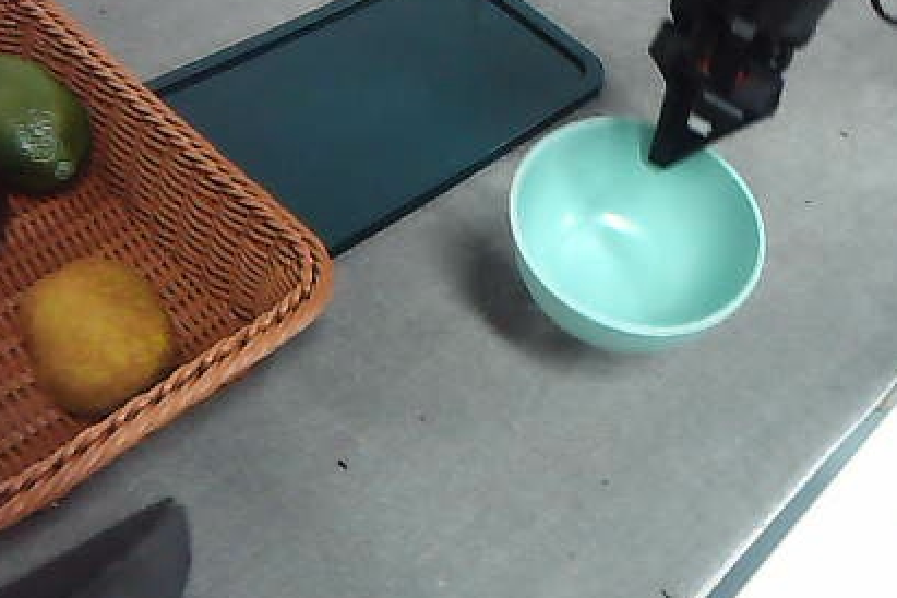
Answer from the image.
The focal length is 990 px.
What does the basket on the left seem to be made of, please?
Woven wicker or a similar material
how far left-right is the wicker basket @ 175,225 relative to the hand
Left 19.1 centimeters.
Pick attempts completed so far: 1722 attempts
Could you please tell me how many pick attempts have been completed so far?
1722 pick attempts have been completed so far.
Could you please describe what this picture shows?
A grey surface holds a woven basket with fruit in it, a dark tray and a mint-green bowl, with a black gripper reaching over the bowl's rim.
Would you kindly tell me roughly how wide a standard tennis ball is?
A standard tennis ball is about 6.7 centimetres in diameter.
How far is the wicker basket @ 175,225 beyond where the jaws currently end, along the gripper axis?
36.4 centimeters.
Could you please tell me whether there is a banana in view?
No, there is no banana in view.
